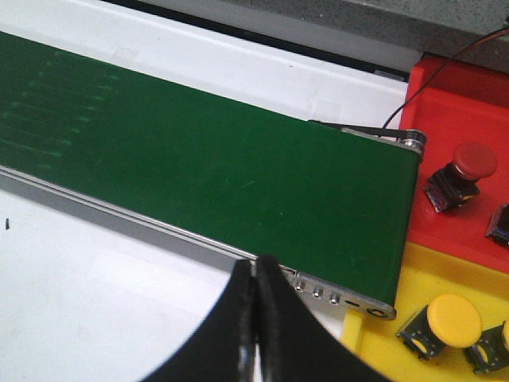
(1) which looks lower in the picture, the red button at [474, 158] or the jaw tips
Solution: the jaw tips
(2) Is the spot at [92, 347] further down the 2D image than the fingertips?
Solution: yes
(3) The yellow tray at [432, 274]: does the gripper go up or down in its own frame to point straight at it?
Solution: down
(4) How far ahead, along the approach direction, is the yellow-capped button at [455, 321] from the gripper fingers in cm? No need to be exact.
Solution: 13 cm
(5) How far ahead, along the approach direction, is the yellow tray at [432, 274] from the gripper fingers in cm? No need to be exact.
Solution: 22 cm
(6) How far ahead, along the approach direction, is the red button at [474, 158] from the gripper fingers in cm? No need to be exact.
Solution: 24 cm
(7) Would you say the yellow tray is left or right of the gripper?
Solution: right
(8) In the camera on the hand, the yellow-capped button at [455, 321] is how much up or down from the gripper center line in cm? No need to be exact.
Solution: down by 12 cm
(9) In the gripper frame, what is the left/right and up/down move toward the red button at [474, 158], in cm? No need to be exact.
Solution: right by 19 cm, down by 3 cm
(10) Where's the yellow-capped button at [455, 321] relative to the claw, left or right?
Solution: right
